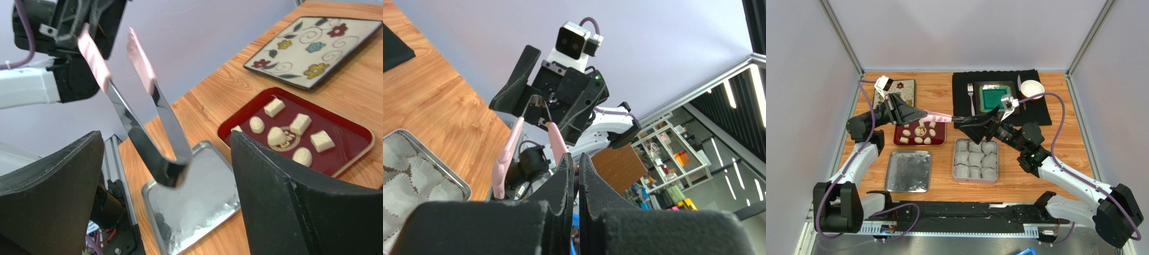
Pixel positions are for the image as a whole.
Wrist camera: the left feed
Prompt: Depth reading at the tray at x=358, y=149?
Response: 38.1 cm.

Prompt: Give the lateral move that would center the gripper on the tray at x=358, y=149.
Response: Right: 28.3 cm.

